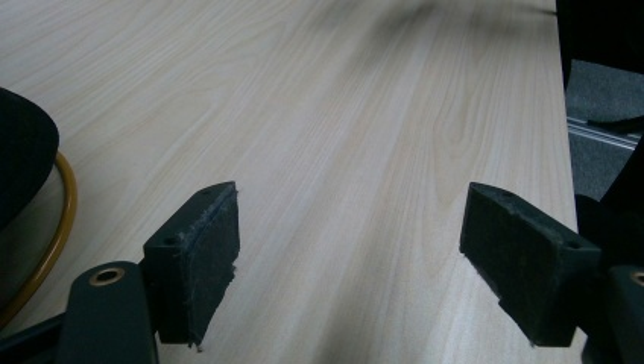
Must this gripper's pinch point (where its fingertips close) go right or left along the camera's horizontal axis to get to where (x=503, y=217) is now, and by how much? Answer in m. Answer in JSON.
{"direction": "right", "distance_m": 0.036}

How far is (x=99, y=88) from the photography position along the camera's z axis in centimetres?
23.2

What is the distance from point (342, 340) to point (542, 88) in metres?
0.241

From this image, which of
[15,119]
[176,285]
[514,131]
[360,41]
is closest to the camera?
[176,285]

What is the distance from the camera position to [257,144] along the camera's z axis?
0.204 m

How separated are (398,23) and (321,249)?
241mm

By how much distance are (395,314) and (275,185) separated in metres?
0.090

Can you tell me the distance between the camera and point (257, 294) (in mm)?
147

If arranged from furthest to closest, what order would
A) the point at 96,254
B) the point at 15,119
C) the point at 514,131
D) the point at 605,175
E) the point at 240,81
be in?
the point at 605,175 → the point at 240,81 → the point at 514,131 → the point at 96,254 → the point at 15,119

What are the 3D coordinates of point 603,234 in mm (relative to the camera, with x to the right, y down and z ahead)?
(218, 40, 254)

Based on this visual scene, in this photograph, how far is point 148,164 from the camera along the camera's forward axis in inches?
7.52

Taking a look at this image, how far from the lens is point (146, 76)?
0.242 meters

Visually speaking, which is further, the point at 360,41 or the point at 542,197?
the point at 360,41

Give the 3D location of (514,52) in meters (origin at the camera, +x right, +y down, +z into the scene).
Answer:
(0.165, -0.112, 0.281)

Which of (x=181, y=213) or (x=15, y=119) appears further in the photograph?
(x=15, y=119)

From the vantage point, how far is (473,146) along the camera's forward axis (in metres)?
0.210

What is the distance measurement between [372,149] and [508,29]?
0.699 ft

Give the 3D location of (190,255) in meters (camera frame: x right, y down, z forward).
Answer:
(-0.027, 0.015, 0.068)

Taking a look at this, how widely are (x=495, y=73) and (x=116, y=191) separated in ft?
0.915

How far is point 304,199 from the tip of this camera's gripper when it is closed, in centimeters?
6.9

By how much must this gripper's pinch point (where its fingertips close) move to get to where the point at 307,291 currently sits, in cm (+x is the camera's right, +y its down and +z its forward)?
(-1.6, 4.2, 3.5)

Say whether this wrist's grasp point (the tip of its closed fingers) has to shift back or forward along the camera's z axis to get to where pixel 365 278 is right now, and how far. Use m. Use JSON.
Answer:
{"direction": "forward", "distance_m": 0.040}

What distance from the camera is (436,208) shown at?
0.590 feet

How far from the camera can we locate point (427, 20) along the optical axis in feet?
1.019

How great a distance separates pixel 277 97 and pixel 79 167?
127 millimetres

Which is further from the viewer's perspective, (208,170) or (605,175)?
(605,175)

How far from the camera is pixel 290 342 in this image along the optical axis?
13.6cm
